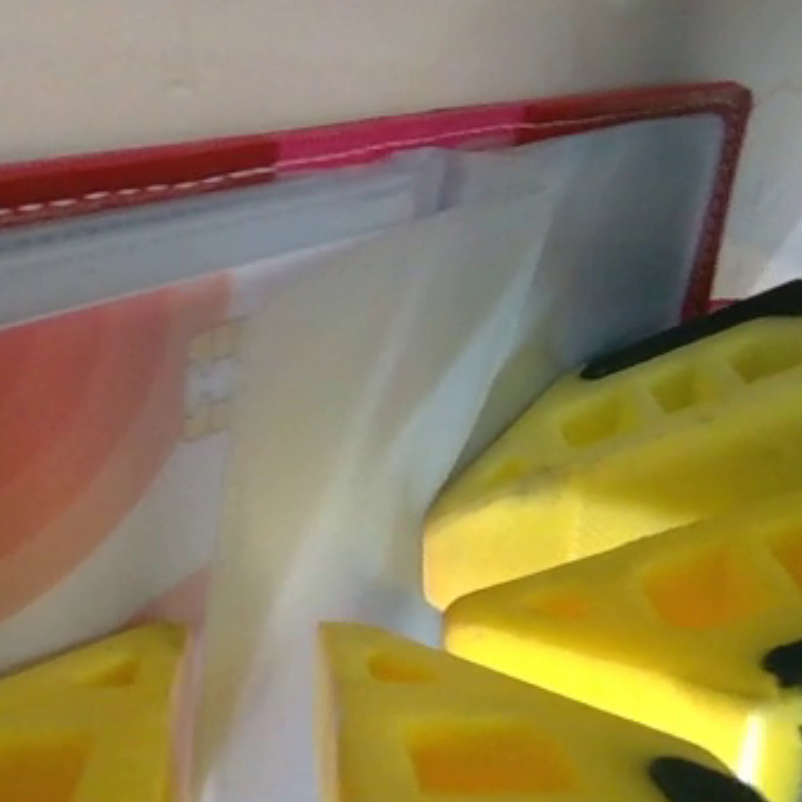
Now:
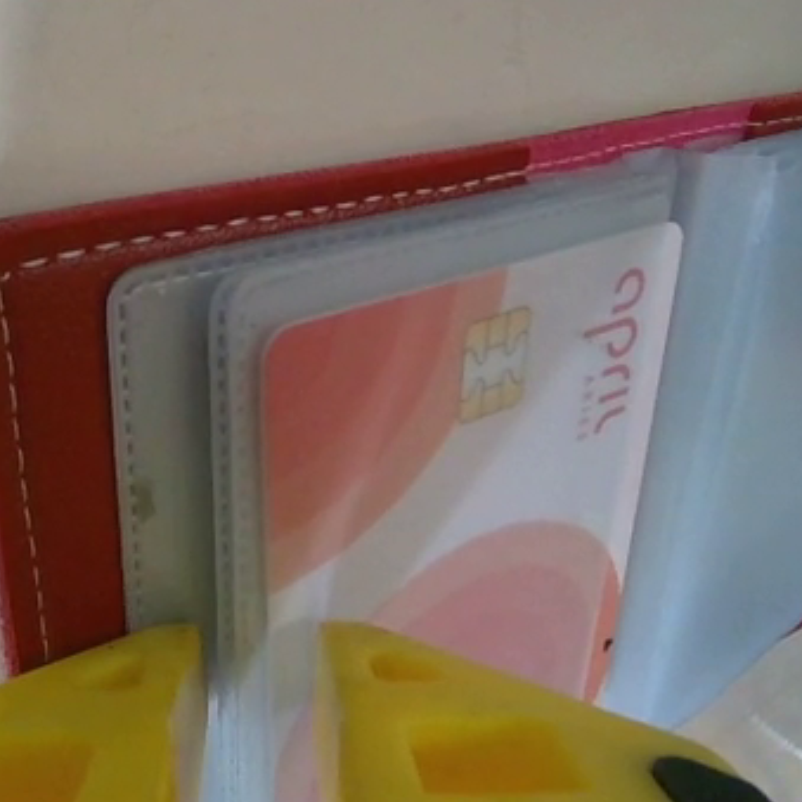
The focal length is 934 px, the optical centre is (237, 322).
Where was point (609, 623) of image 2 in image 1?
hidden
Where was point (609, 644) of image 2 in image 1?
hidden
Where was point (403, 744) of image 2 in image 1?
on the gripper
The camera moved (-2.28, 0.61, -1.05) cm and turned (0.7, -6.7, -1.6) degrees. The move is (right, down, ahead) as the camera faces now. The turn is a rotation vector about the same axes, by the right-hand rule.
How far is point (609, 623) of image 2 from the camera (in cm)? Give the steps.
In image 1: hidden, so can't triangulate
Estimated depth ≈ 12.7 cm
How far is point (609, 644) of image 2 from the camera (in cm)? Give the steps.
In image 1: hidden, so can't triangulate
Estimated depth ≈ 13.0 cm
